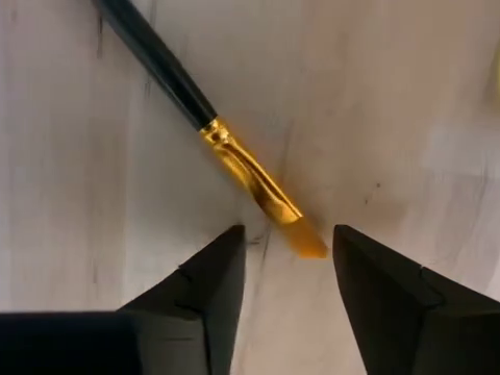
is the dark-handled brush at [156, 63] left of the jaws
yes
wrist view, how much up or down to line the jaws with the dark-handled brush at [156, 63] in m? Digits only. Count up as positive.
0.054
